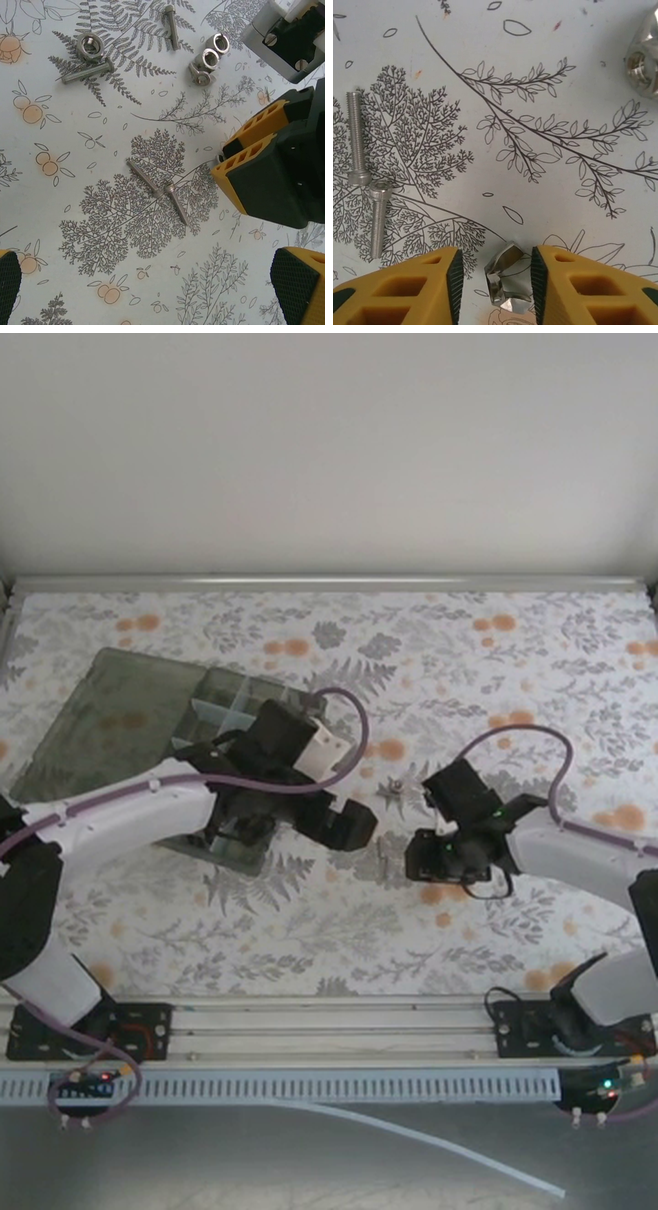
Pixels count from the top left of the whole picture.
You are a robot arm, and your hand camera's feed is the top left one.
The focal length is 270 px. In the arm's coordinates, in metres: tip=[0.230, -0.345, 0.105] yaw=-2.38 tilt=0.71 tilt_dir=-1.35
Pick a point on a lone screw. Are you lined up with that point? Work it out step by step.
Lone screw: pixel (173, 24)
Where the gripper would land if lowered straight down: (89, 234)
Offset right in the image ≈ 0.064 m
Offset up in the image ≈ 0.164 m
Image right, in the arm's axes = (cos(yaw), sin(yaw)) = (cos(-2.38), sin(-2.38)) = (-0.724, -0.690)
Image up, in the arm's axes = (-sin(yaw), cos(yaw)) = (0.690, -0.724)
Move = offset right × image right + offset up × image up = 0.064 × (-0.724, -0.690) + 0.164 × (0.690, -0.724) = (0.067, -0.163) m
New position = tip + move = (0.230, -0.345) + (0.067, -0.163) = (0.297, -0.508) m
Length of the move = √(0.067² + (-0.163)²) = 0.176 m
Lined up (within 0.02 m)? 0.176 ≥ 0.02, so no
